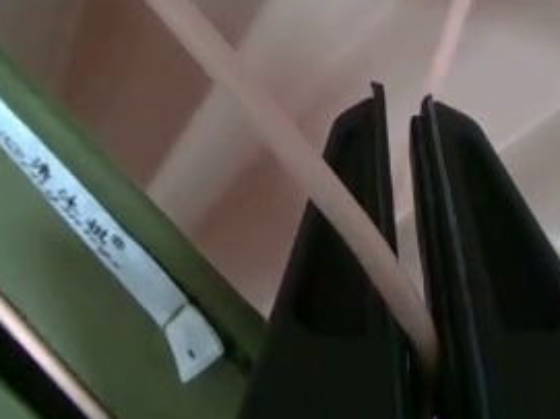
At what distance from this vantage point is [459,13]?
17.60 inches

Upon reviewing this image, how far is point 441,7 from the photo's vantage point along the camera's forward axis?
0.443 metres

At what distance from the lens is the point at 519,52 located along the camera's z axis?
1.570ft

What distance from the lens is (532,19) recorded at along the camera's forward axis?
0.447m

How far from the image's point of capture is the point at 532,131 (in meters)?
0.568
